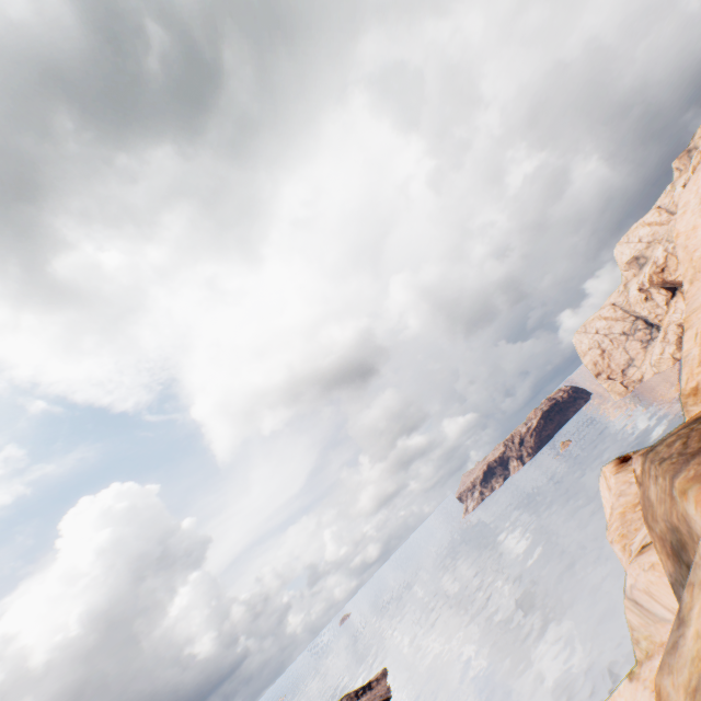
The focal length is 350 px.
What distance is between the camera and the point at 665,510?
7.43 m

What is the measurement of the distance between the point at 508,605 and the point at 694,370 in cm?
8191

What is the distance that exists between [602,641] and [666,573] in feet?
177

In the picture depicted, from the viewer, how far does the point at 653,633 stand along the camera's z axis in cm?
1113

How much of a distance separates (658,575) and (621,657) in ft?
147

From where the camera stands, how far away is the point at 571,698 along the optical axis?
41.1m

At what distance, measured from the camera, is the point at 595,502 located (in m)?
78.2

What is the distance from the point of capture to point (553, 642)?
2031 inches

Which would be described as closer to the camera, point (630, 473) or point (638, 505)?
point (638, 505)

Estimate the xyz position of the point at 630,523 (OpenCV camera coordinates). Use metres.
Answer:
(13.94, 8.59, 17.45)

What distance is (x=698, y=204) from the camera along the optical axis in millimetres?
14328

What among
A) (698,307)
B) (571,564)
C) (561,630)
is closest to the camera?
(698,307)

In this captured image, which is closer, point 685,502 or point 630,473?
point 685,502

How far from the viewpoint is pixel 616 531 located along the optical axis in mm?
18156

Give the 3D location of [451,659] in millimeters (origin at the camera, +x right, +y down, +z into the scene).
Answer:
(21391, 65328, 74000)

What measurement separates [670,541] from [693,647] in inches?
114

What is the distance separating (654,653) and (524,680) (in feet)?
186

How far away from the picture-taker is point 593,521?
7156cm

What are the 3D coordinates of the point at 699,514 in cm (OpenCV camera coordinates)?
(618, 290, 621)

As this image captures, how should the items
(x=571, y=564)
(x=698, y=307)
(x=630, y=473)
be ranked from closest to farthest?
1. (x=698, y=307)
2. (x=630, y=473)
3. (x=571, y=564)

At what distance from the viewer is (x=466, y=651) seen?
71.9 metres

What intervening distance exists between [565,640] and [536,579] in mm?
23754
